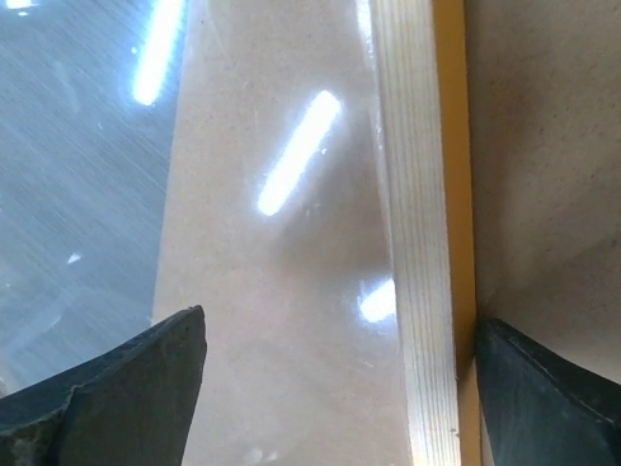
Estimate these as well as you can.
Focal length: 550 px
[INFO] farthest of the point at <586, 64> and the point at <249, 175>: point at <249, 175>
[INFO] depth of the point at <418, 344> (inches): 6
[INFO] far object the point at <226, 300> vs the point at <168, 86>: point at <226, 300>
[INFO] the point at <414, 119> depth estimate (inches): 5
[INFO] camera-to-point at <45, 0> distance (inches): 7
